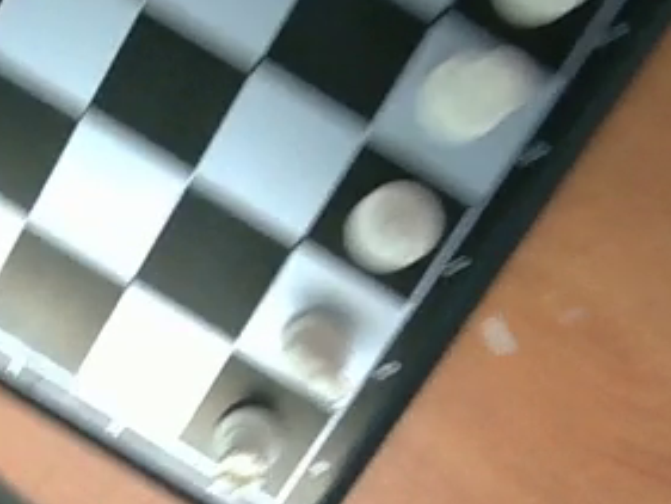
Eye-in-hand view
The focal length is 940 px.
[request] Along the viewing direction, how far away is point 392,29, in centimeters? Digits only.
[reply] 23.2
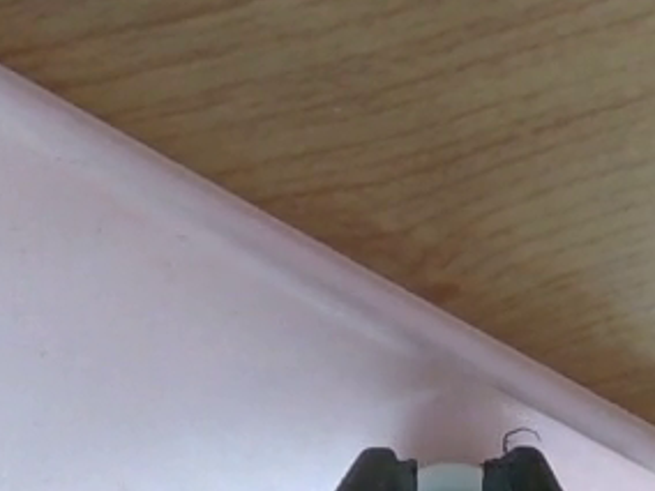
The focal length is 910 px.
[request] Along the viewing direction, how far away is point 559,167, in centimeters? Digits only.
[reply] 9.9
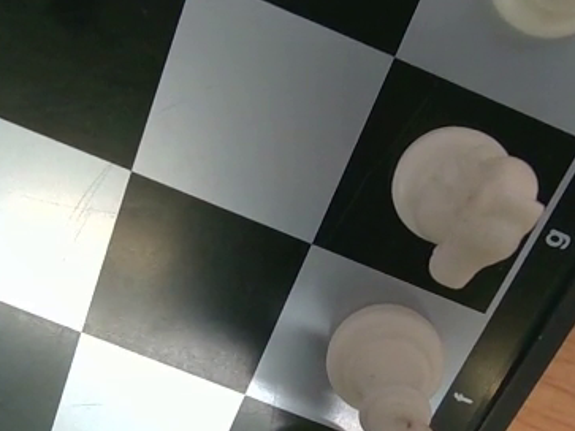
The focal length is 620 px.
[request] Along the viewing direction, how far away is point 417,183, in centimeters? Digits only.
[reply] 9.1
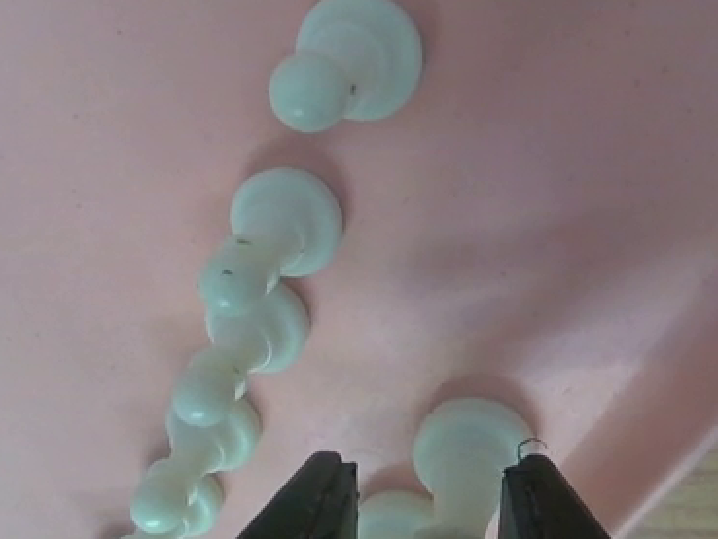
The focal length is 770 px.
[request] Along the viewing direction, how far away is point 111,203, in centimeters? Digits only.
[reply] 11.9
